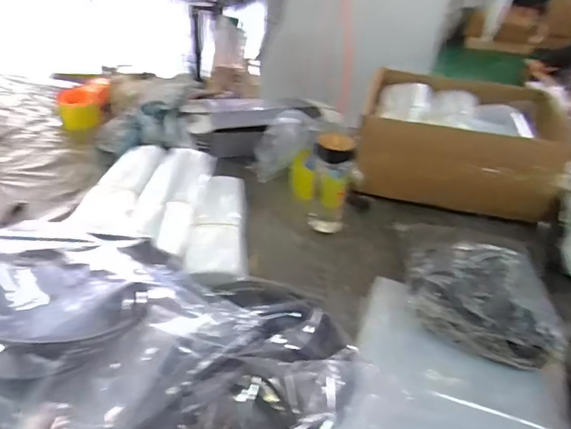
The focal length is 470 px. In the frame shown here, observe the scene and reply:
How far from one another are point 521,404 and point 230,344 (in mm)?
381

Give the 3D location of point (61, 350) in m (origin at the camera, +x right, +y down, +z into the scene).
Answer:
(-0.224, 0.137, 0.470)

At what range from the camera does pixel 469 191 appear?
127.2 cm

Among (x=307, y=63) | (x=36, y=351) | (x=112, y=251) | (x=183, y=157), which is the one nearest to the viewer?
(x=36, y=351)

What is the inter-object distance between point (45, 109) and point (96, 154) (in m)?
0.34

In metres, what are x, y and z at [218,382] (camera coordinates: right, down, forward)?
(-0.080, 0.201, 0.561)

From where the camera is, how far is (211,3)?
1.37 meters

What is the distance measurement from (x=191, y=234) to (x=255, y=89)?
4.363ft

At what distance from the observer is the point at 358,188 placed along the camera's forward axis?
987mm

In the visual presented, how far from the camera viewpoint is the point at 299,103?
1.23 metres

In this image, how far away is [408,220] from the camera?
985 millimetres

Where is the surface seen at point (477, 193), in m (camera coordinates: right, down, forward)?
(0.504, -0.055, 1.235)

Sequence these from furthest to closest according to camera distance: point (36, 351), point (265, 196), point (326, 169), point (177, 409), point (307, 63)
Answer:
point (307, 63) → point (265, 196) → point (326, 169) → point (177, 409) → point (36, 351)

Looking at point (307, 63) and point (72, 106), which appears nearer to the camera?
point (72, 106)

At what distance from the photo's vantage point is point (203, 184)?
863 mm

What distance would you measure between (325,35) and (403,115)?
26.90 inches

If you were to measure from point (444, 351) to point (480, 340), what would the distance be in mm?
59

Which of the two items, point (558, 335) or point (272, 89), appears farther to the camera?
point (272, 89)

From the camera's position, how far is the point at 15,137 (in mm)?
1117

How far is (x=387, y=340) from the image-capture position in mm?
723

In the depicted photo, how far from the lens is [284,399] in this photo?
1.744 ft

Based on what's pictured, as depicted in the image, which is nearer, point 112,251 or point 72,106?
point 112,251

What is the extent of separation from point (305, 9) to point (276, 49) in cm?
17.6
